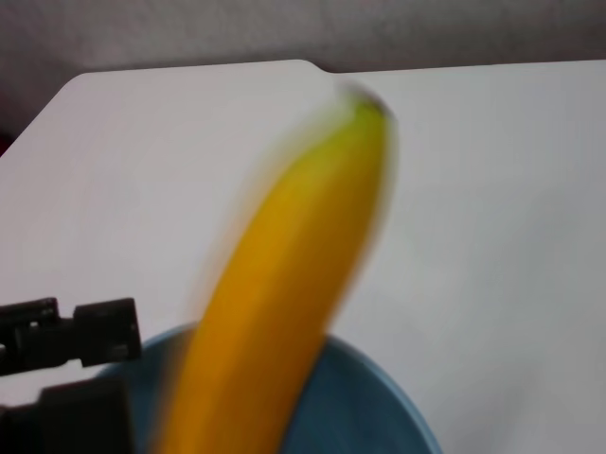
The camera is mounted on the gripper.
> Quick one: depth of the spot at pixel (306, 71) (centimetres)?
48.9 cm
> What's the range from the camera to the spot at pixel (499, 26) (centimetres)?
44.2 cm
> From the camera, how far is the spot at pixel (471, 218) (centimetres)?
33.6 cm
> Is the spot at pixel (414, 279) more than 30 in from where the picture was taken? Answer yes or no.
No
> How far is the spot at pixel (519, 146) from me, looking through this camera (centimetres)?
35.8 cm
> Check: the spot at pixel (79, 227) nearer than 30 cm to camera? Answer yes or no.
No
